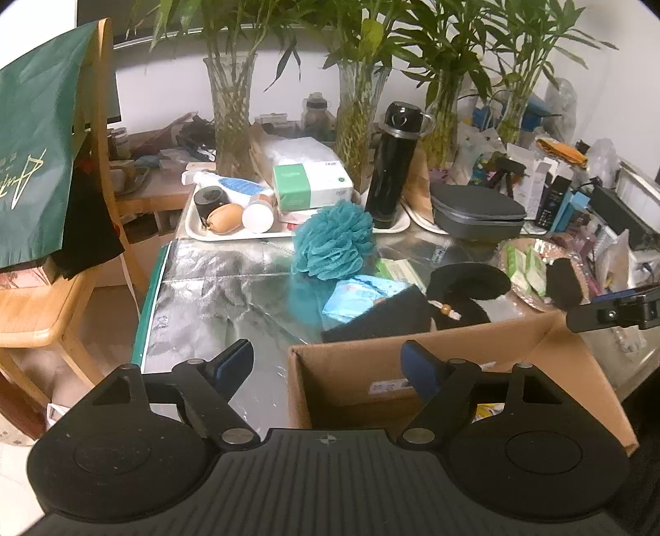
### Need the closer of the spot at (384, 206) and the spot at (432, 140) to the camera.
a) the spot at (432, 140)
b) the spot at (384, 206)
b

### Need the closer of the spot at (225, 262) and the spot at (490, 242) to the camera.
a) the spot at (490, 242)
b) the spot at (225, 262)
b

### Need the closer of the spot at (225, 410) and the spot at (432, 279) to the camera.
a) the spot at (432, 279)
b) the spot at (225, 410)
b

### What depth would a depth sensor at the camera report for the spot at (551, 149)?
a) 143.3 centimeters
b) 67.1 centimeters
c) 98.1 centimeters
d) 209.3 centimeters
b

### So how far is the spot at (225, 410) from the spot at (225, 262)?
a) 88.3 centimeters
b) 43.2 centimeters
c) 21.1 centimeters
b

